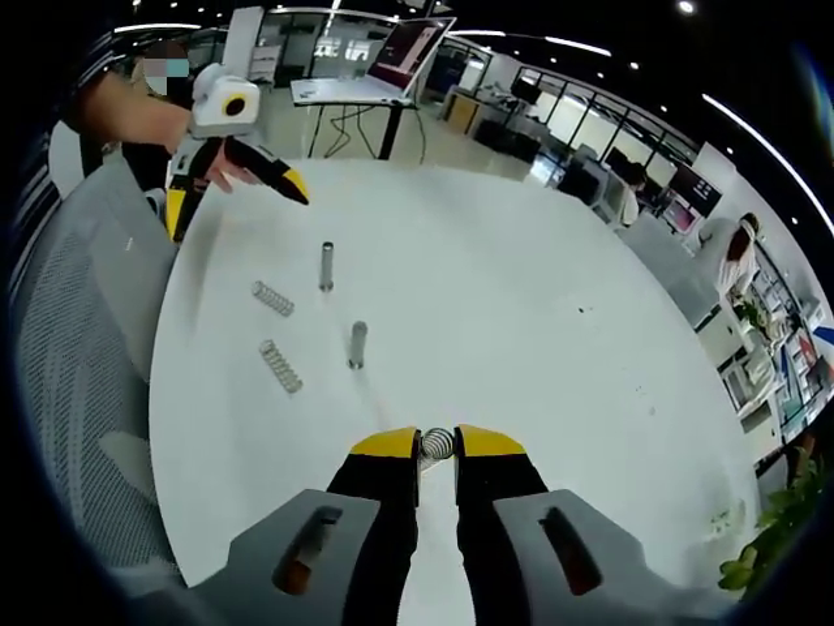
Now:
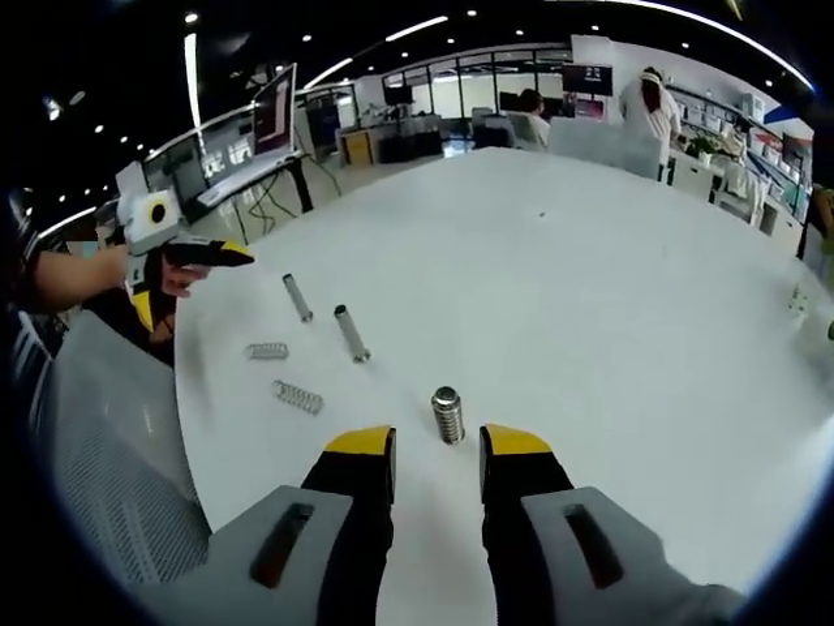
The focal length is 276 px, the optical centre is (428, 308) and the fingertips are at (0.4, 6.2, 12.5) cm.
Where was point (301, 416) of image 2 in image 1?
[276, 388]
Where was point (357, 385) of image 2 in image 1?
[339, 388]
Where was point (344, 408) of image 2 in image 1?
[319, 406]
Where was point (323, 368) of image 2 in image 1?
[317, 349]
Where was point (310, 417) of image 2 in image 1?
[285, 394]
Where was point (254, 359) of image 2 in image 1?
[257, 298]
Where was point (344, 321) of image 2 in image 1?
[359, 336]
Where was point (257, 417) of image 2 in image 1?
[235, 362]
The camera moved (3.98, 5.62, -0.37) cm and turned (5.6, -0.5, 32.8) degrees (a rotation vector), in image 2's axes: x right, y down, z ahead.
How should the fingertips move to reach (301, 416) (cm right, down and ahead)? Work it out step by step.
Match in image 1: (276, 388)
Lens distortion: too large to triangulate
Depth by eye: about 19.9 cm
Right of the camera: about -10.5 cm
Down from the camera: about 8.9 cm
From the fingertips = (right, down, depth) - fingertips = (-10.5, 8.9, 19.9) - (0.4, 6.2, 12.5) = (-10.9, 2.7, 7.4) cm
Would the fingertips close on that exact spot? no
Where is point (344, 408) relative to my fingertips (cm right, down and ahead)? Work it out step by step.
Match in image 1: (319, 406)
Lens distortion: too large to triangulate
Depth by eye: about 20.3 cm
Right of the camera: about -6.7 cm
Down from the camera: about 8.0 cm
From the fingertips = (right, down, depth) - fingertips = (-6.7, 8.0, 20.3) - (0.4, 6.2, 12.5) = (-7.1, 1.8, 7.8) cm
Would the fingertips close on that exact spot? no
